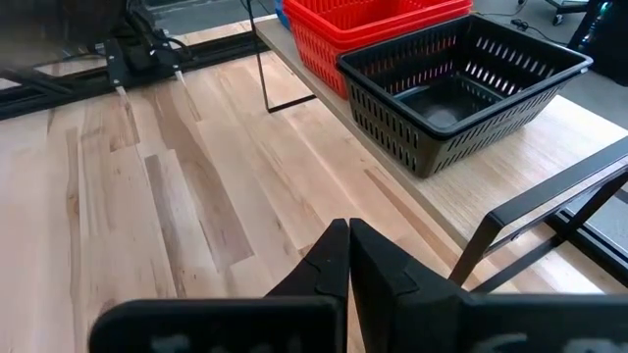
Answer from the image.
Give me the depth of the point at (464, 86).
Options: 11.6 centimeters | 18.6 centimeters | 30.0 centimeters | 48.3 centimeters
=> 30.0 centimeters
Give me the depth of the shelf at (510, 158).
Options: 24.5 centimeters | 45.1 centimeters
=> 24.5 centimeters
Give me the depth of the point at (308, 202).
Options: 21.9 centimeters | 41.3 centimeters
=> 41.3 centimeters
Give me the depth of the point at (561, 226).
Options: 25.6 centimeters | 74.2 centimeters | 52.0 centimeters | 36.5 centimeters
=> 36.5 centimeters
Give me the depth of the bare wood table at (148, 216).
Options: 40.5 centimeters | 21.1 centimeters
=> 40.5 centimeters
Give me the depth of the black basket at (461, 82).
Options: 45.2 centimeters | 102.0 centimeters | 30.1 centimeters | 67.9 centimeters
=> 30.1 centimeters
